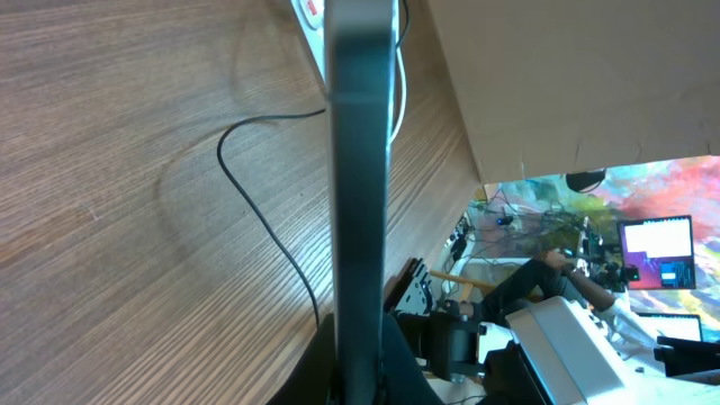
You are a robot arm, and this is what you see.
| distance from camera to the surface at column 258, row 188 | 42.9 cm |
| the surface at column 131, row 163 vs the surface at column 242, row 80 nearer | the surface at column 131, row 163 |
| nearest to cam (the surface at column 662, row 276|the surface at column 100, row 60) | the surface at column 100, row 60 |
| nearer to lens (the surface at column 56, row 330 / the surface at column 250, row 39) | the surface at column 56, row 330 |
| the surface at column 100, row 60 to the surface at column 258, row 188 dist | 18.9 cm |
